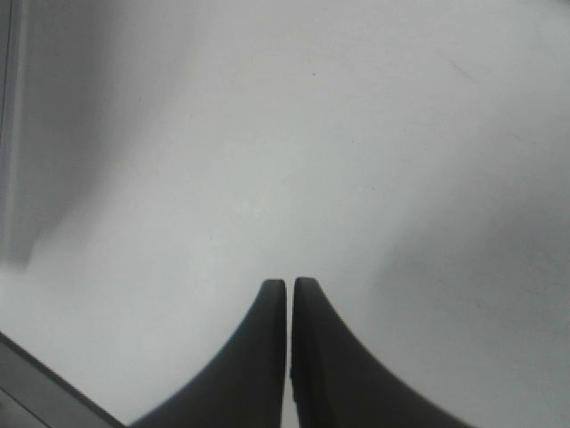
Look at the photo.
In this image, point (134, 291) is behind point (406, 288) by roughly 3.6 centimetres.
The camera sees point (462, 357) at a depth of 22.4 centimetres.
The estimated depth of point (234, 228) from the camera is 25.3 centimetres.
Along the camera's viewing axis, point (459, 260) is 22.6 centimetres out.
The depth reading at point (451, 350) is 22.5 centimetres.
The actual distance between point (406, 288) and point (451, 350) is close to 3.7 centimetres.
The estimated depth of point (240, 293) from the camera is 25.0 centimetres.
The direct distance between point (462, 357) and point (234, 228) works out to 13.6 centimetres.
